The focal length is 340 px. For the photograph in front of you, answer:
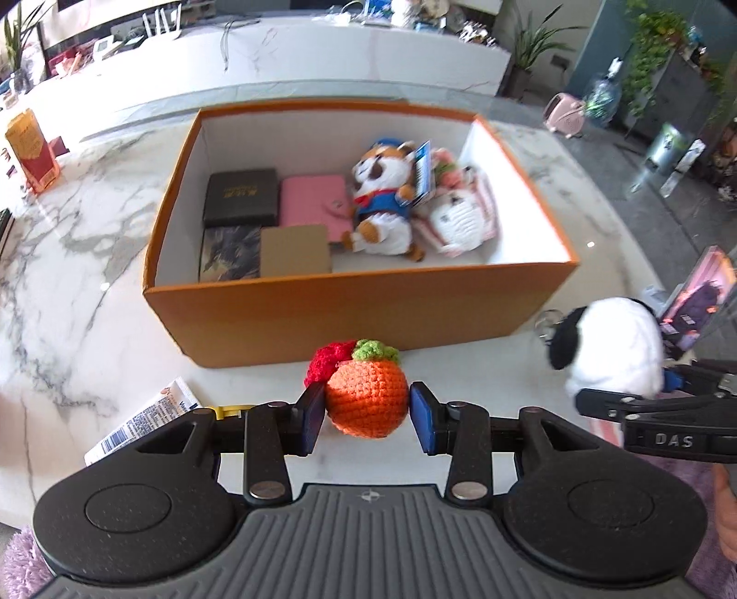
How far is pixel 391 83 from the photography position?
4.889 feet

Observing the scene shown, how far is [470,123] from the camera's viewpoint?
0.331 metres

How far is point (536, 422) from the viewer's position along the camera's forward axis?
0.281ft

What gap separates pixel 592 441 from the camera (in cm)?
7.0

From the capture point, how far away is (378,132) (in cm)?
33.0

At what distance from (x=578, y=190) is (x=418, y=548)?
0.630m

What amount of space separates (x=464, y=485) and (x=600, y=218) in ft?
1.913

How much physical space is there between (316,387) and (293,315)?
3.11 inches

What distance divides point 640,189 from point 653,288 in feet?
5.862

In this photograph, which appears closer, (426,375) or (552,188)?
(426,375)

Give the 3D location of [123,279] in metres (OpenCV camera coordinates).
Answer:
(-0.253, -0.029, 0.288)

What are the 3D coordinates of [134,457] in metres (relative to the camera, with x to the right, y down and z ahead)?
(-0.054, 0.034, 0.060)

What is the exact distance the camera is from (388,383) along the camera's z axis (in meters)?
0.140

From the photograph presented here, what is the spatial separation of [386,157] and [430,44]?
62.45 inches

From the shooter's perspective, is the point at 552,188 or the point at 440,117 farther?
the point at 552,188

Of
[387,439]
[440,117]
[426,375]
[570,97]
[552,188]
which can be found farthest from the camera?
[570,97]

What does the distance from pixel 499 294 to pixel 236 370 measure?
214mm

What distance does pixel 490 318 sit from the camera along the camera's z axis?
0.269 meters

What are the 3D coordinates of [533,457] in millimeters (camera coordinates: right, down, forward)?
(41, 37, 73)

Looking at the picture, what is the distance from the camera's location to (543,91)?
186.6 cm

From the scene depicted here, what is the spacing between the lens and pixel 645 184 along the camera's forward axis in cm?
157.4

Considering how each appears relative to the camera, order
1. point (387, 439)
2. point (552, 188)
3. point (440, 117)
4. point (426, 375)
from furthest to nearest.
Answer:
point (552, 188) → point (440, 117) → point (426, 375) → point (387, 439)

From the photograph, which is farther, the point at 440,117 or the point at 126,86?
the point at 126,86
